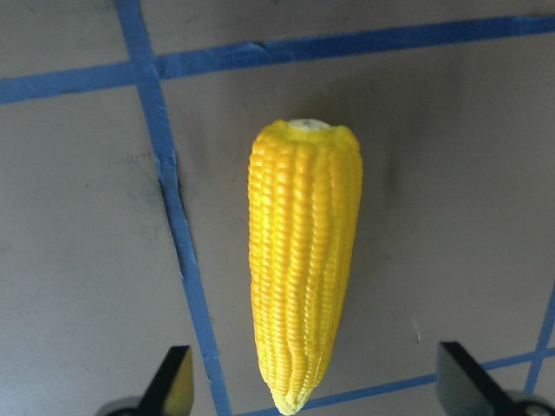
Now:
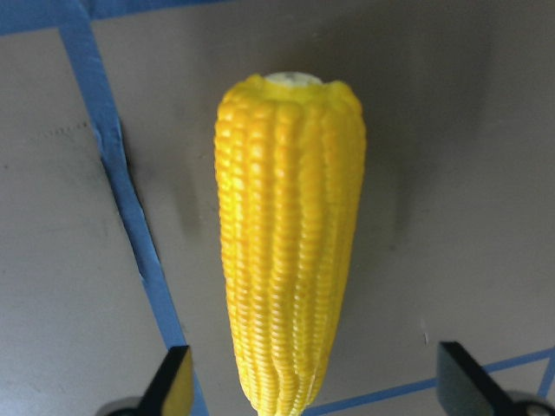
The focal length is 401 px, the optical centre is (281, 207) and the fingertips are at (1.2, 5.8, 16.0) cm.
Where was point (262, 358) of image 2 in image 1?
[279, 340]
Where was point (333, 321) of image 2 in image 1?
[336, 311]
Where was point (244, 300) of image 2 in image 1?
[266, 291]
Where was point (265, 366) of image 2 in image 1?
[281, 347]
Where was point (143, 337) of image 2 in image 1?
[178, 326]
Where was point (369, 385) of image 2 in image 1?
[369, 380]
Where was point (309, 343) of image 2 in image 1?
[317, 328]
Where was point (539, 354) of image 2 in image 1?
[523, 356]
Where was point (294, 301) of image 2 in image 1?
[306, 292]
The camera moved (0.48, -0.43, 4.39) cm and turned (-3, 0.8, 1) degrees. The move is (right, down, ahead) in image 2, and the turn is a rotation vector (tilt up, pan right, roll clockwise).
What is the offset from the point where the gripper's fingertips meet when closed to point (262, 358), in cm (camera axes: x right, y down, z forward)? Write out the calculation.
Match in image 1: (279, 340)
Lens distortion: small
Without the rotation = (279, 340) rotated by (3, -0.8, -1) degrees = (276, 317)
Parallax in y = 317 - 358 = -41 px
Pixels from centre = 317 - 207 = 110 px
Depth = (focal length * move down - pixels from centre * move ahead) / parallax = (401 * (-0.43) - 110 * 4.39) / (-41) = (-172.43 - 482.9) / (-41) = -655.33 / (-41) = 16.0 cm
Right of the camera = (x - centre x) * depth / focal length = (262 - 281) * 16.0 / 401 = -0.8 cm
Down from the camera = (y - centre y) * depth / focal length = (358 - 207) * 16.0 / 401 = 6.0 cm
Offset = (right, down, depth) - fingertips = (-0.8, 6.0, 16.0) - (1.2, 5.8, 16.0) = (-2.0, 0.2, 0.0) cm
Between the fingers? yes
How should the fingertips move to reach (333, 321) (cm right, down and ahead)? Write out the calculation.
Match in image 1: (336, 311)
Lens distortion: small
Without the rotation = (336, 311) rotated by (3, -0.8, -1) degrees = (331, 288)
Parallax in y = 288 - 321 = -33 px
Pixels from centre = 288 - 207 = 81 px
Depth = (focal length * move down - pixels from centre * move ahead) / parallax = (401 * (-0.43) - 81 * 4.39) / (-33) = (-172.43 - 355.59) / (-33) = -528.02 / (-33) = 16.0 cm
Right of the camera = (x - centre x) * depth / focal length = (333 - 281) * 16.0 / 401 = 2.1 cm
Down from the camera = (y - centre y) * depth / focal length = (321 - 207) * 16.0 / 401 = 4.5 cm
Offset = (right, down, depth) - fingertips = (2.1, 4.5, 16.0) - (1.2, 5.8, 16.0) = (0.9, -1.3, 0.0) cm
Between the fingers? maybe
